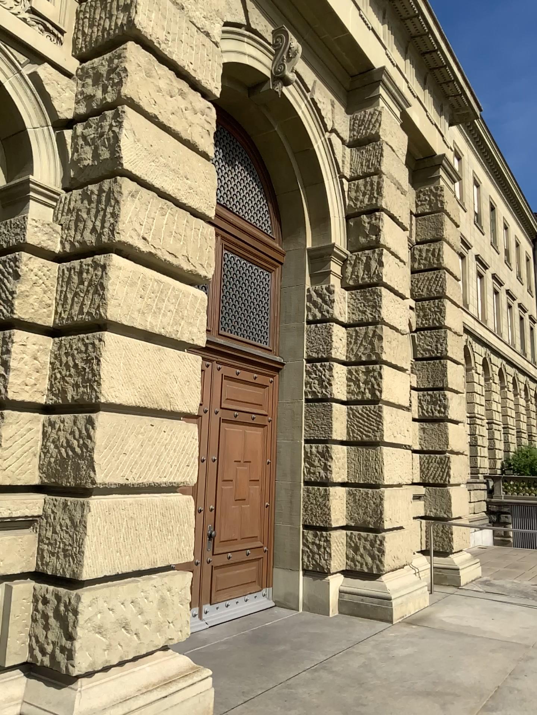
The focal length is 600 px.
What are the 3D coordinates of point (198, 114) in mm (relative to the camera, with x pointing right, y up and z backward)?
(-533, 1824, -4613)

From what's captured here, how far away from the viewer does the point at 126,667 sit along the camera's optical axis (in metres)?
3.56

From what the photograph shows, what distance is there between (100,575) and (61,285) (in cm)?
183

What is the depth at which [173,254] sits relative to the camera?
4152 mm

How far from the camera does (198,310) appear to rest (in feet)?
14.4

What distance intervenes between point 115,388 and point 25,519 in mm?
941

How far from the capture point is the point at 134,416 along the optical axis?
3.83m

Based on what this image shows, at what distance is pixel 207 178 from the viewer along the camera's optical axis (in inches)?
181

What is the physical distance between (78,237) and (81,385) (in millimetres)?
1004

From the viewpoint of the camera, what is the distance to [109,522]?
3.61 m

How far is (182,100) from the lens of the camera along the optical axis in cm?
446

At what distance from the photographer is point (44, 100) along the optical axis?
13.4 ft

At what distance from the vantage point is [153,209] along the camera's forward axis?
4.04 metres

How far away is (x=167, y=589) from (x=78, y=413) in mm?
1286

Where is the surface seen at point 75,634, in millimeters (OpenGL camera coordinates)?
(-1075, -1595, -3340)

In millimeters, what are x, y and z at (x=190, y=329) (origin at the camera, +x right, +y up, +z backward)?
(-555, 146, -4281)

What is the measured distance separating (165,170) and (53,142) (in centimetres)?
78
